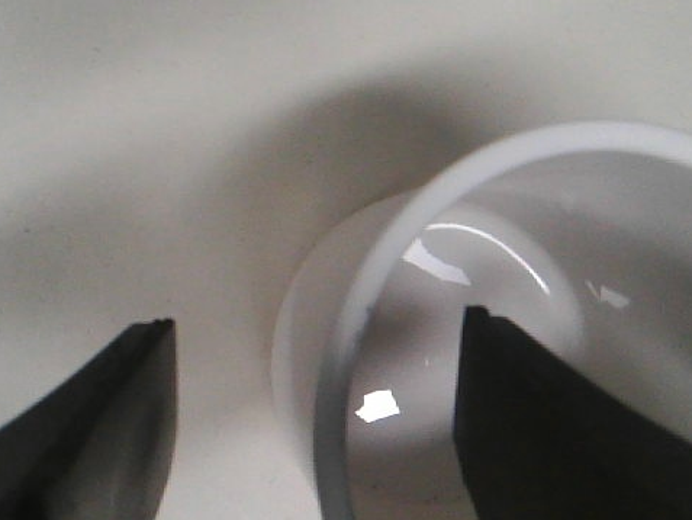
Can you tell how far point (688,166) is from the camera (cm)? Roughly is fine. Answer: 12
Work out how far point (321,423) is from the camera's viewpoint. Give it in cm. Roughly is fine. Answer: 10
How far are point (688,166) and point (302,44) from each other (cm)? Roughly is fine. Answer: 10
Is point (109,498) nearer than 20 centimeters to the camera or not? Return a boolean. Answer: True
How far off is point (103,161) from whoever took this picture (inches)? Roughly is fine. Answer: 7
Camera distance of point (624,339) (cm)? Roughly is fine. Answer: 18
